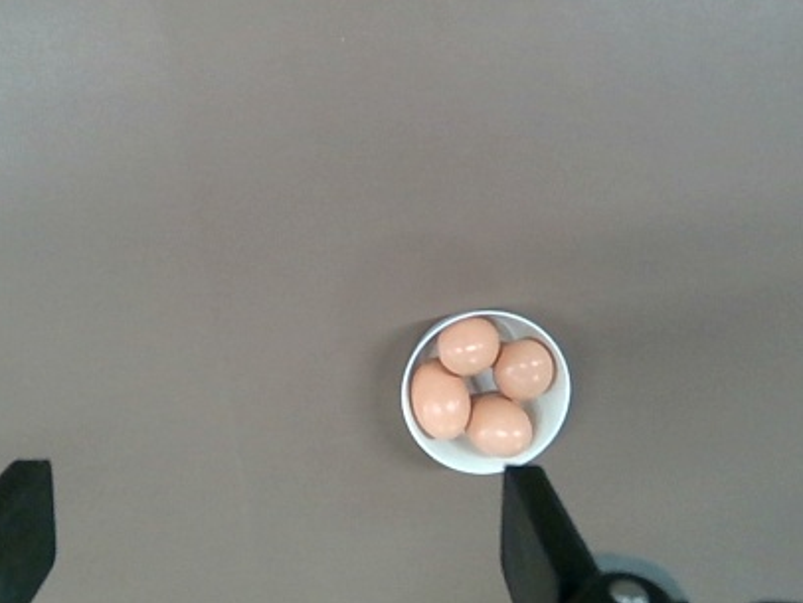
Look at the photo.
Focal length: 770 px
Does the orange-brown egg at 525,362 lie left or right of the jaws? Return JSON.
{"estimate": "right"}

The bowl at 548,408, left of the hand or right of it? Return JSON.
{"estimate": "right"}

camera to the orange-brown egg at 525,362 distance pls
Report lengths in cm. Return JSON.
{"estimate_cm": 53.5}

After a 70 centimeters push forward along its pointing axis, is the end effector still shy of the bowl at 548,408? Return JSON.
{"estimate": false}

